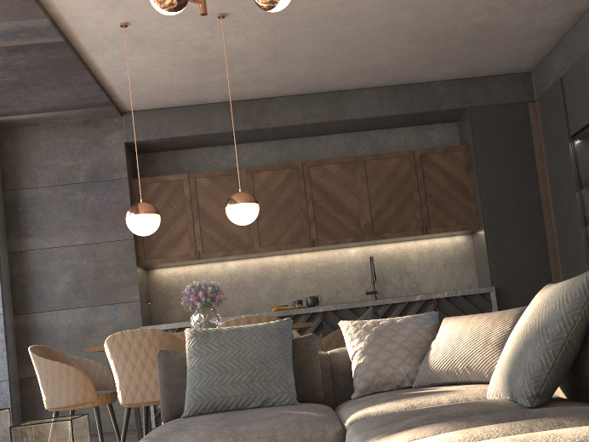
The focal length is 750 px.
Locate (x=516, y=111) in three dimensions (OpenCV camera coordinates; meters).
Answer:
(2.21, -1.09, 7.50)

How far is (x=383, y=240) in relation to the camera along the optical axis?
755 centimetres

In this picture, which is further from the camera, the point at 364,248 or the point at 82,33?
the point at 364,248

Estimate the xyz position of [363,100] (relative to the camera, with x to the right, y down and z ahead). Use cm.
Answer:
(69, -119, 753)

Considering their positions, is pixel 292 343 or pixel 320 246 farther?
pixel 320 246

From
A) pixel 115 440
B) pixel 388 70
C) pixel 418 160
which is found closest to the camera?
pixel 115 440

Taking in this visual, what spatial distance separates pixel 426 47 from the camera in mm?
6642

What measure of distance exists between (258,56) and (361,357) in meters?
3.61

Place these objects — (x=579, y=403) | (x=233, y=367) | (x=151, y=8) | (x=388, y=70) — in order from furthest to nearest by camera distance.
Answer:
(x=388, y=70) → (x=151, y=8) → (x=233, y=367) → (x=579, y=403)

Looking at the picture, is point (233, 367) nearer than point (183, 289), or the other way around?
point (233, 367)

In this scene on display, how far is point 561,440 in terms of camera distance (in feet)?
5.25

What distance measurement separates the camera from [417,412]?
2.46m

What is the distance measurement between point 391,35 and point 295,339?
3486 mm

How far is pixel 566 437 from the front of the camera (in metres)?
1.62

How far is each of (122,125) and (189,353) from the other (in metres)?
4.40

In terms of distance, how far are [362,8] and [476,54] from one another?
5.54ft

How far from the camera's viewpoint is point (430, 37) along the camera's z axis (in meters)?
6.42

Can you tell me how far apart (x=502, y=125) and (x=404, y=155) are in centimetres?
101

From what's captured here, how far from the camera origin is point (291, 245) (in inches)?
293

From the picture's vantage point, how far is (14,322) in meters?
7.17

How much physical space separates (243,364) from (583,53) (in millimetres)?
4472

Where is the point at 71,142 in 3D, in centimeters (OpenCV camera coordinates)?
(-215, -75, 744)

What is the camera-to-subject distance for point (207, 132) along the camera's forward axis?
24.5ft
